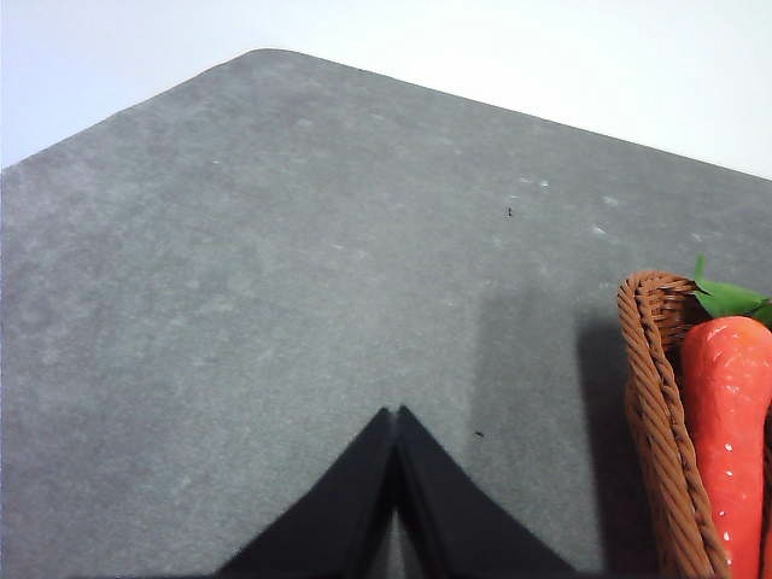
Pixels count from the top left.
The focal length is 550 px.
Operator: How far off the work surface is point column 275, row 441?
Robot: 0.0 cm.
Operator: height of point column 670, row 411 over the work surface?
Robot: 6.7 cm.
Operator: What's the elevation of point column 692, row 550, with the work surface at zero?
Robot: 6.5 cm.
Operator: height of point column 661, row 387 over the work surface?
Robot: 6.7 cm.
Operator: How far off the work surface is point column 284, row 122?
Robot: 0.0 cm.
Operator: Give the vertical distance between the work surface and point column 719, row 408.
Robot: 5.4 cm.
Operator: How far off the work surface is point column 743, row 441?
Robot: 5.0 cm.
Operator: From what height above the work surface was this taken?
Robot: 21.4 cm.
